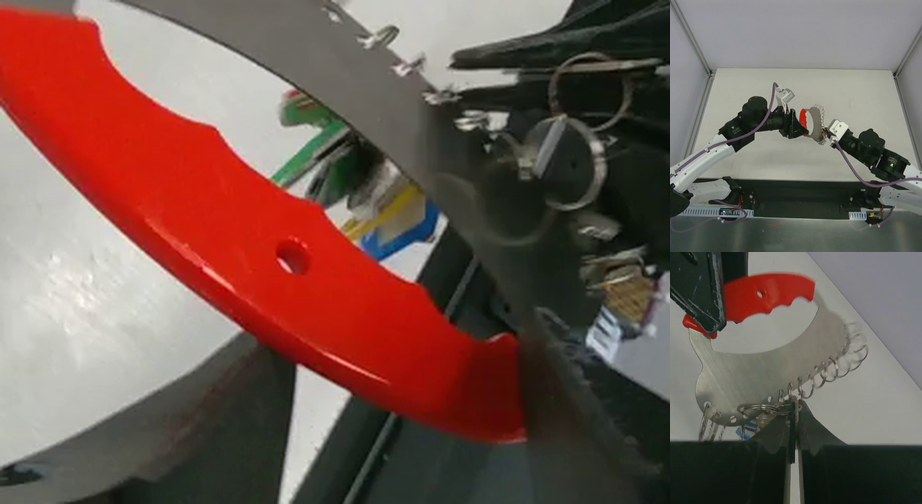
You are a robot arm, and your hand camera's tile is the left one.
camera depth of the red handle at (x=209, y=219)	12 centimeters
end effector lateral offset to the red handle at (x=209, y=219)	left: 3 centimeters
